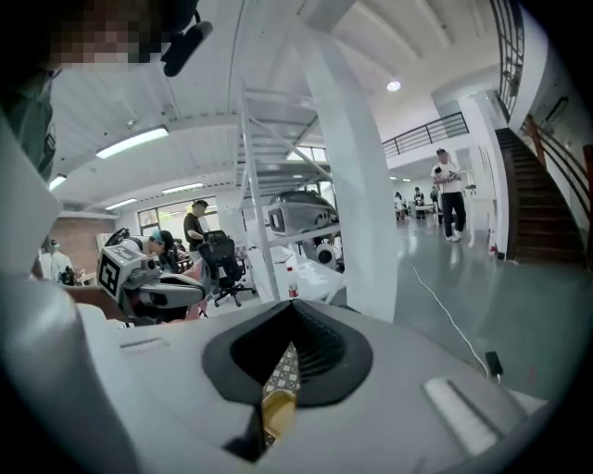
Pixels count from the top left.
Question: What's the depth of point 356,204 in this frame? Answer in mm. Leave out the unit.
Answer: 648

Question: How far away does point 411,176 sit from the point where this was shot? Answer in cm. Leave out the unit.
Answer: 457.4

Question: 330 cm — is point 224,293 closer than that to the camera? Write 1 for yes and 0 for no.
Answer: 1

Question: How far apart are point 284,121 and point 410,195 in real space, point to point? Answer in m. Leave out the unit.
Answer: 6.068

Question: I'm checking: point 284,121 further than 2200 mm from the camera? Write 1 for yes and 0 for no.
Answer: 0

